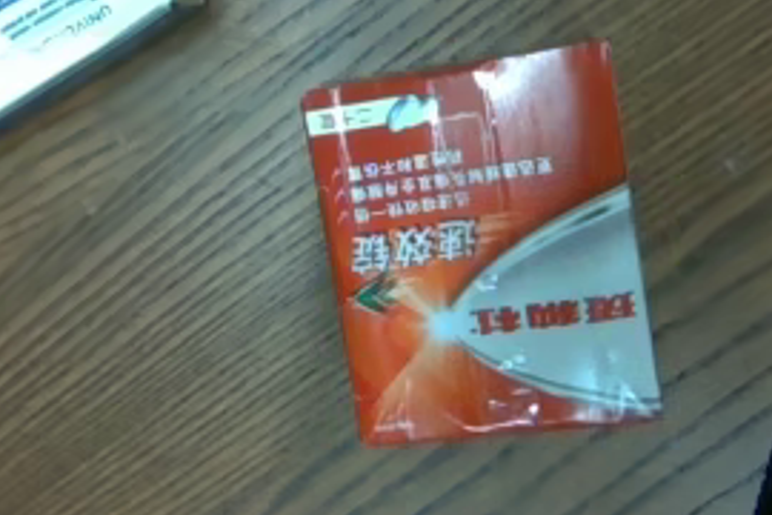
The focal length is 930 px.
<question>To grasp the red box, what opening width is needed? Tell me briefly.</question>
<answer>Something like 6.9cm.</answer>
